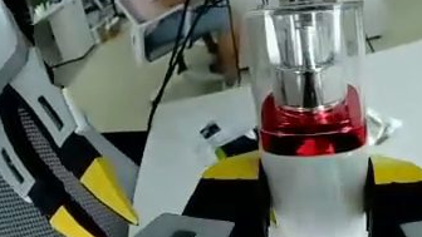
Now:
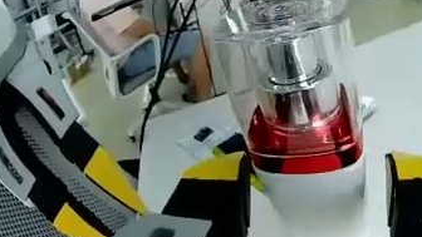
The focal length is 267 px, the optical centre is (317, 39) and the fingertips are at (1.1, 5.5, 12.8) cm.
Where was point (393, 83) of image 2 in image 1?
[417, 101]
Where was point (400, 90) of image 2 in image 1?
out of view
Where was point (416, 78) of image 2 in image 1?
out of view
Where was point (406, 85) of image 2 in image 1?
out of view
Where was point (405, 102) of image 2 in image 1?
out of view
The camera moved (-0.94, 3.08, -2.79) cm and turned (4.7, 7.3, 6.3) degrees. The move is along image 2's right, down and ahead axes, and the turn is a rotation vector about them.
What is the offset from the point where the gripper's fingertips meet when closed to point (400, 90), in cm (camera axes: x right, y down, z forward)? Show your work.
Match in image 1: out of view, so can't triangulate
Estimated depth ≈ 30.2 cm
Right of the camera ≈ 9.8 cm
Down from the camera ≈ 6.1 cm
From the fingertips = (right, down, depth) - fingertips = (9.8, 6.1, 30.2) - (1.1, 5.5, 12.8) = (8.7, 0.6, 17.4) cm
Would closing now pinch that exact spot? no
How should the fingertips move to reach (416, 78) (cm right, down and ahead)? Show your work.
Match in image 1: out of view, so can't triangulate
Estimated depth ≈ 32.2 cm
Right of the camera ≈ 12.6 cm
Down from the camera ≈ 4.9 cm
From the fingertips = (right, down, depth) - fingertips = (12.6, 4.9, 32.2) - (1.1, 5.5, 12.8) = (11.5, -0.6, 19.4) cm
Would closing now pinch that exact spot? no
